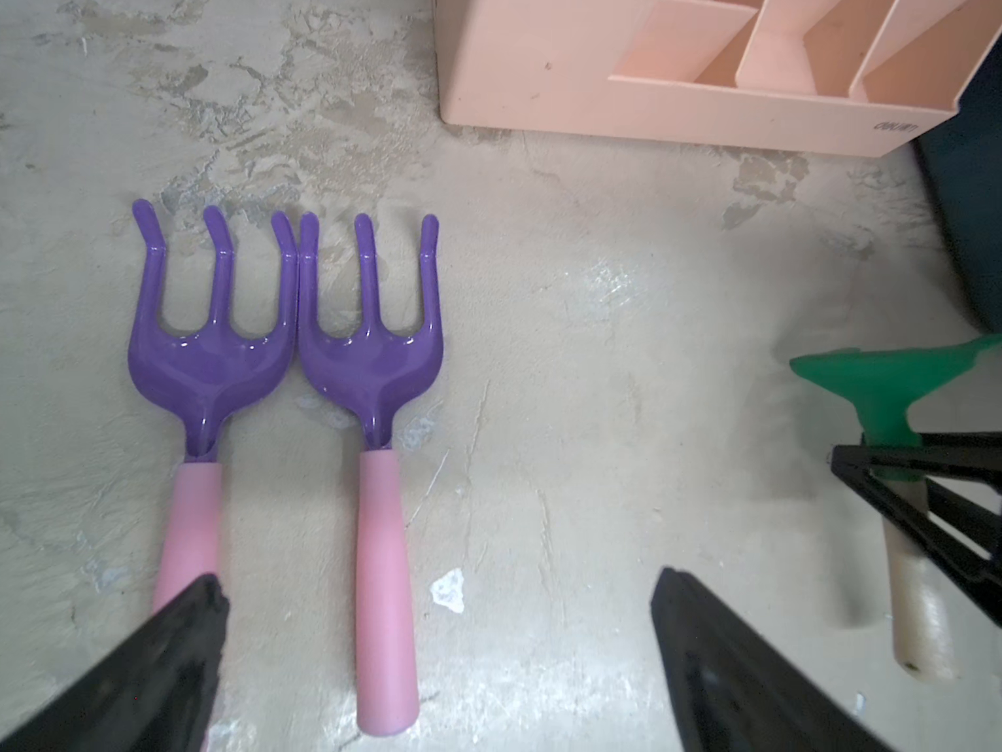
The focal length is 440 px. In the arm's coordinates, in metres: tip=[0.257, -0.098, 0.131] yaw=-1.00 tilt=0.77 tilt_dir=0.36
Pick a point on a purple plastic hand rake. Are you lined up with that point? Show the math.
Purple plastic hand rake: pixel (203, 374)
Spot straight below the gripper: (402, 539)
Gap right in the picture: about -0.091 m
Gap up in the picture: about 0.067 m
Picture right, in the arm's axes = (cos(yaw), sin(yaw)) = (cos(-1.00), sin(-1.00)) = (0.540, -0.841)
Picture up, in the arm's axes = (-sin(yaw), cos(yaw)) = (0.841, 0.540)
Move = gap right * picture right + gap up * picture up = -0.091 * (0.540, -0.841) + 0.067 * (0.841, 0.540) = (0.007, 0.113) m
Goal = tip + move = (0.257, -0.098) + (0.007, 0.113) = (0.264, 0.015) m
Distance to move = sqrt(0.007^2 + 0.113^2) = 0.113 m
Lined up (within 0.02 m)? 0.113 >= 0.02, so no
